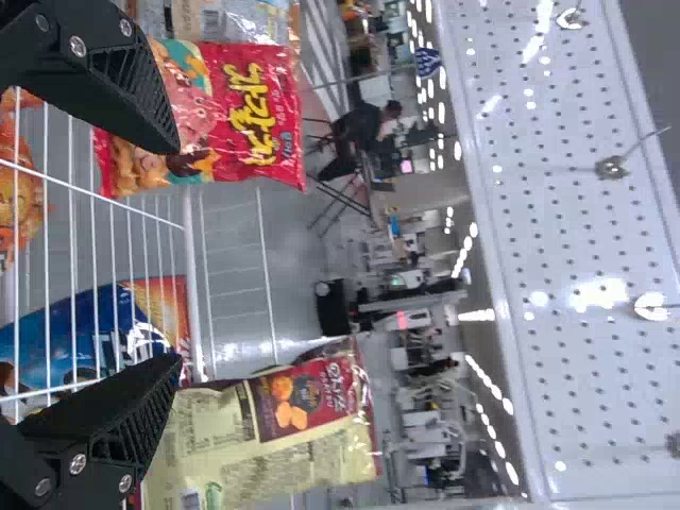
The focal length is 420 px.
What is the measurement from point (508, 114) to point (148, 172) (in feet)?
1.255

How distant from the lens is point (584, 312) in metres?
0.414

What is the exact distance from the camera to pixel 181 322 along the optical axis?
0.487 m

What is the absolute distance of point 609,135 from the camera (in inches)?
17.26

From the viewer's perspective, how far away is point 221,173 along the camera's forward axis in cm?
43.8

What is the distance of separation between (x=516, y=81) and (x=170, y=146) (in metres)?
0.434

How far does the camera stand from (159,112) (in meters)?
0.136

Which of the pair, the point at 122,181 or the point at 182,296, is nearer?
the point at 122,181

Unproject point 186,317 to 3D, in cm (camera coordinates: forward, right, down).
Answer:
(49.9, -18.9, 7.7)

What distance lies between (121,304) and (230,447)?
19.1 centimetres

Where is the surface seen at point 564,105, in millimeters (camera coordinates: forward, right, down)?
(452, 239, -160)

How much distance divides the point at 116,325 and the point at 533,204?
17.84 inches

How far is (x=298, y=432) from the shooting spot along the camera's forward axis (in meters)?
0.403

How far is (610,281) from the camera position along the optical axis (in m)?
0.414

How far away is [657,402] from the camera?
39.0 centimetres

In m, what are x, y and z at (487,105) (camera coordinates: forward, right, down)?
(0.468, 0.160, -0.165)

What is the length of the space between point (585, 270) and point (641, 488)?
0.205 metres

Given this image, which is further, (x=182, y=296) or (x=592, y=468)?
(x=182, y=296)

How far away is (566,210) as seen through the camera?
43.3 cm

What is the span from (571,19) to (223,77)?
391mm
